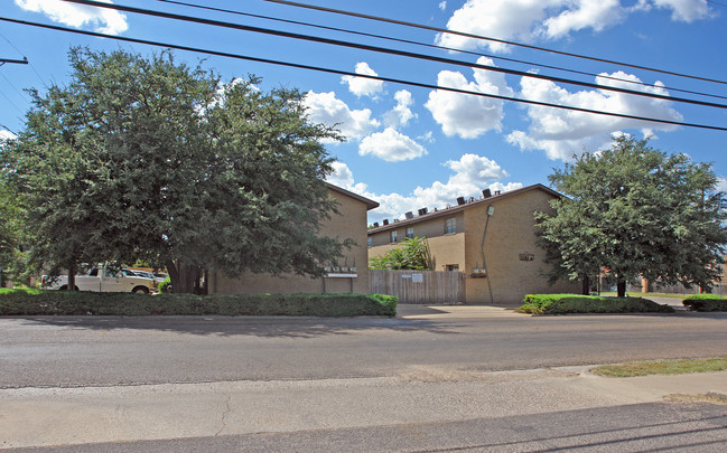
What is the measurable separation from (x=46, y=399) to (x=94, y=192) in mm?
9183

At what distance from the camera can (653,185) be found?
23.6 metres

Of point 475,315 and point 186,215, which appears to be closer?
point 186,215

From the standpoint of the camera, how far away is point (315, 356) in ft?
30.0

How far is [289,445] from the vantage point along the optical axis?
452cm

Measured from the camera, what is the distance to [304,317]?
15797 millimetres

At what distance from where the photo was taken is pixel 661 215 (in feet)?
74.9

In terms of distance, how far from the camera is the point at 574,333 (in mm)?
13789

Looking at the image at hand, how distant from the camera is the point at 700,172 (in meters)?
23.7

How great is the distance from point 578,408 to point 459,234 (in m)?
21.9

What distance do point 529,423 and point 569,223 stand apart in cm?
2177

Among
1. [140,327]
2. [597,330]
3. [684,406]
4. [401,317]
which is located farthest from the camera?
[401,317]

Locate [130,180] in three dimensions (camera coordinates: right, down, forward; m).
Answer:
(-6.71, -1.32, 13.78)

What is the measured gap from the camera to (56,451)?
423 cm

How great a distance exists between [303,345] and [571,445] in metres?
6.65

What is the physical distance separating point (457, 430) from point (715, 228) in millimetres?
24094

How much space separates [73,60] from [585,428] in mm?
17892

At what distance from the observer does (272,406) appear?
19.1ft

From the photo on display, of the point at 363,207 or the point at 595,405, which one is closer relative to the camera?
the point at 595,405

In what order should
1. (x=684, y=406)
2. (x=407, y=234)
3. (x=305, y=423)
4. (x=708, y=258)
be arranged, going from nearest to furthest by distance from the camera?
(x=305, y=423) < (x=684, y=406) < (x=708, y=258) < (x=407, y=234)

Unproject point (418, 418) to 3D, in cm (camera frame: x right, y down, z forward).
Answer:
(63, 221, 548)

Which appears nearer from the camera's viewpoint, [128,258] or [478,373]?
[478,373]

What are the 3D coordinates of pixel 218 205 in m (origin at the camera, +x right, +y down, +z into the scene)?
(-5.04, -0.74, 16.69)
